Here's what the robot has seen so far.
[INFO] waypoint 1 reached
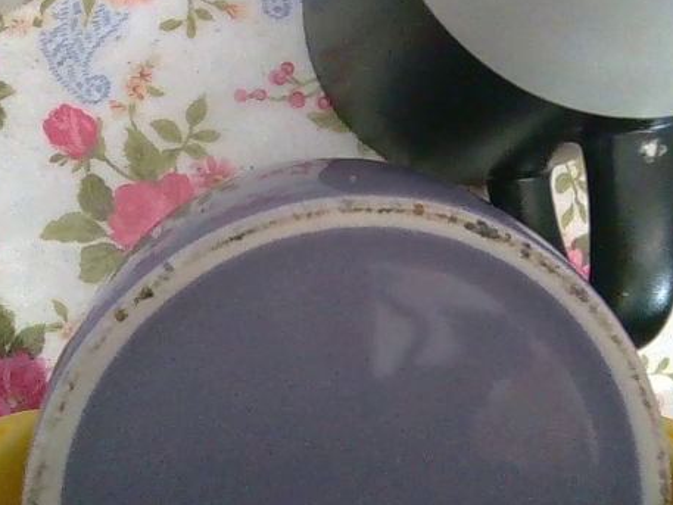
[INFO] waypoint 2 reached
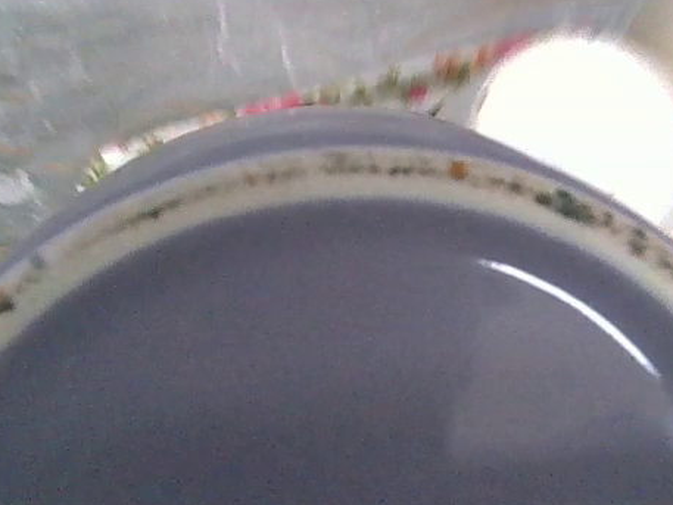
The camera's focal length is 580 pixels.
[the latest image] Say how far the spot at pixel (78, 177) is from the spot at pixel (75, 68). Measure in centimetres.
4.8 cm.

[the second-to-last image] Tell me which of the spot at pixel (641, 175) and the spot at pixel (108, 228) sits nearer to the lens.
The spot at pixel (641, 175).

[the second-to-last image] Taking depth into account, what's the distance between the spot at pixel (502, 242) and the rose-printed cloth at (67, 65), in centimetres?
12.2 cm.

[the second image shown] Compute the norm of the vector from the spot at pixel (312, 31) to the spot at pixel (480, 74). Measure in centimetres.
7.9 cm.

